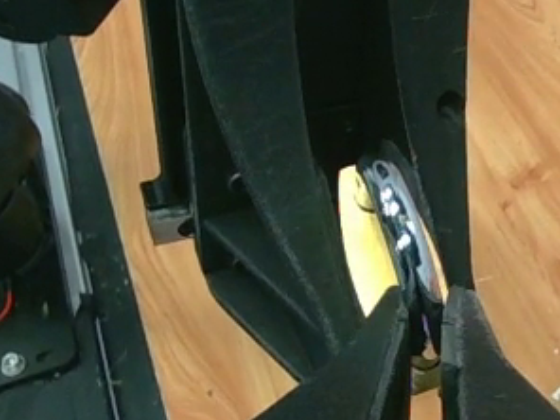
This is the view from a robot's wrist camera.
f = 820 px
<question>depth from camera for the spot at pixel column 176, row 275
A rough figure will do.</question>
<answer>57 centimeters.</answer>
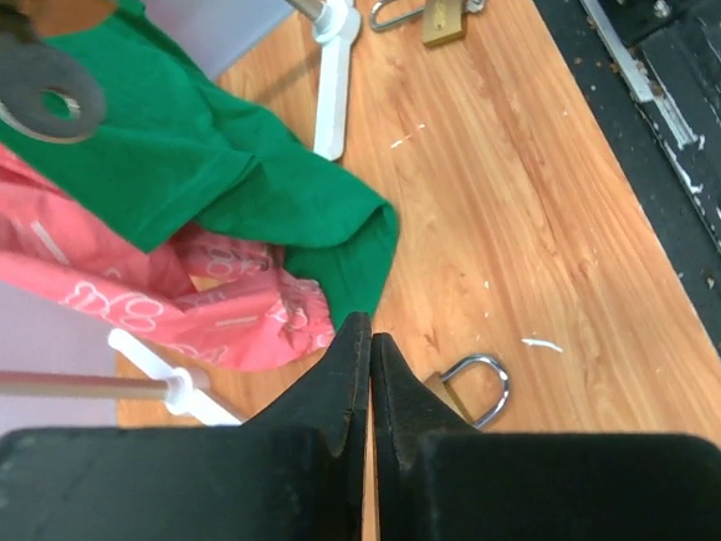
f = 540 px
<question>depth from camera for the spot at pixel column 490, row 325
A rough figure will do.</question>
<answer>46 centimeters.</answer>
